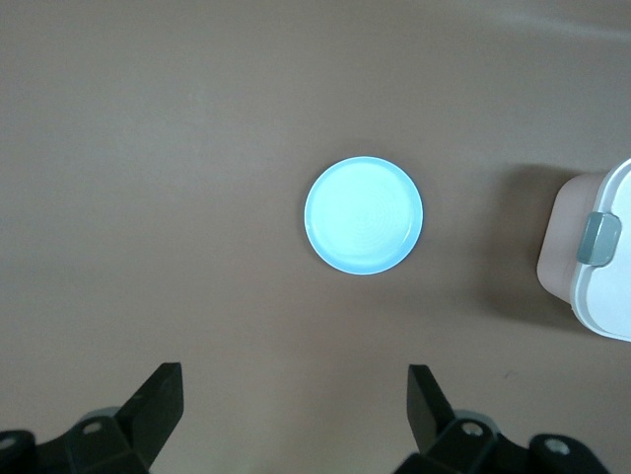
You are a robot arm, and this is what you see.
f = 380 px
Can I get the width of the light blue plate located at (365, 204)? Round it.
0.18 m

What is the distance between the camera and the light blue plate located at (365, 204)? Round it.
0.61 m

